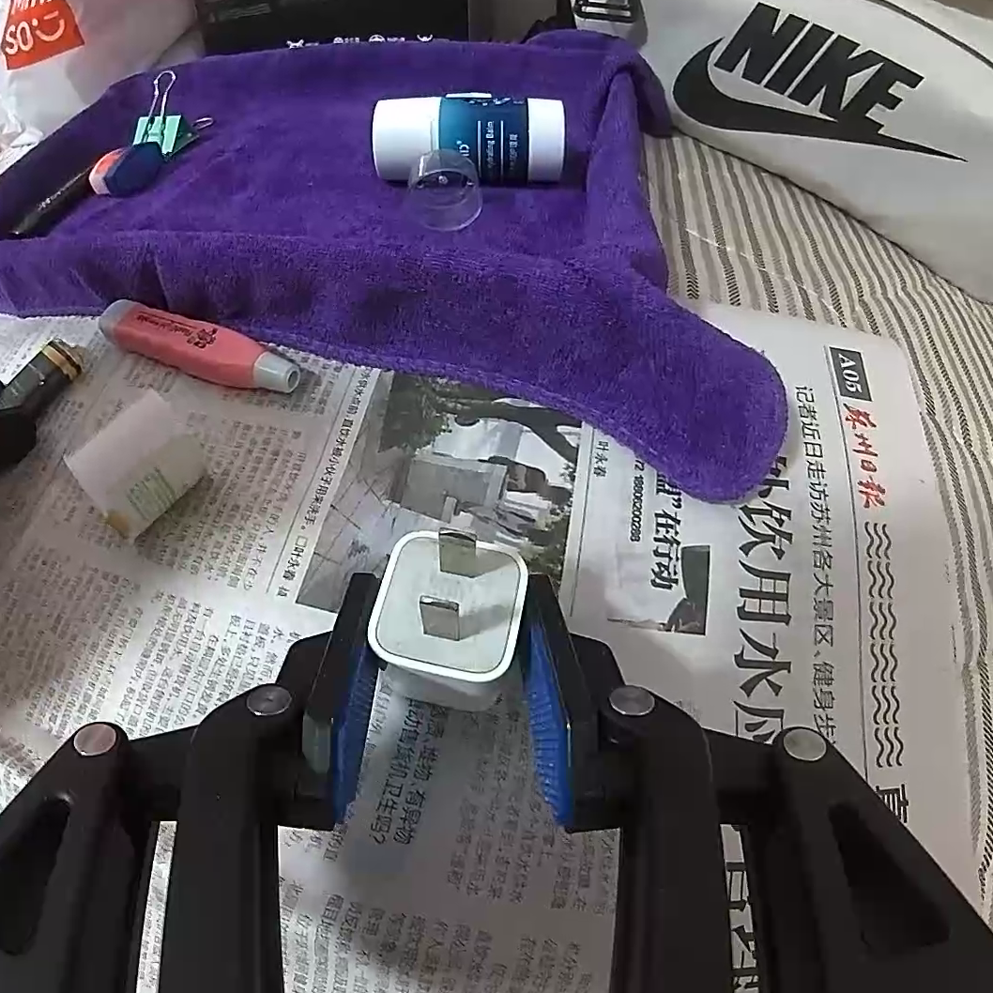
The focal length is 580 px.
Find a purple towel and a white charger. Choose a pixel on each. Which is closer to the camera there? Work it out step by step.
Purple towel: pixel (289, 189), depth ≈ 23.0 cm
White charger: pixel (446, 620), depth ≈ 9.8 cm
Comparison: 9.8 < 23.0
Closer: white charger
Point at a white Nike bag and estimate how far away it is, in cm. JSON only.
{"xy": [826, 27], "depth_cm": 15.9}
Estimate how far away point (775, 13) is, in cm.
17.0
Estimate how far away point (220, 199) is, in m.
0.23
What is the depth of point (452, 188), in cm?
19.0
